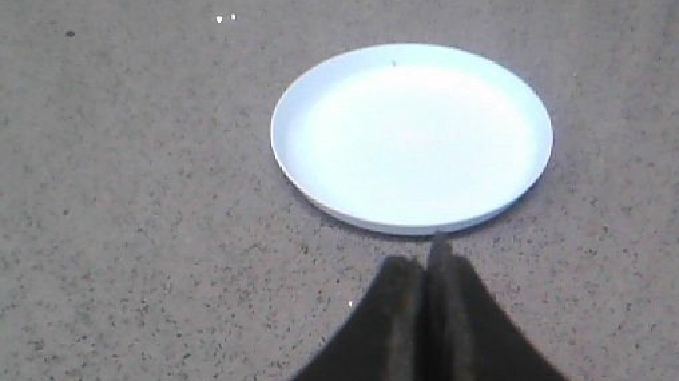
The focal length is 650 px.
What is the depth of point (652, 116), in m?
0.468
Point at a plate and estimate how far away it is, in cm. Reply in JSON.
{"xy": [411, 137], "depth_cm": 44.5}
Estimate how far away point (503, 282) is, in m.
0.359
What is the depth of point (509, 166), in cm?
42.5
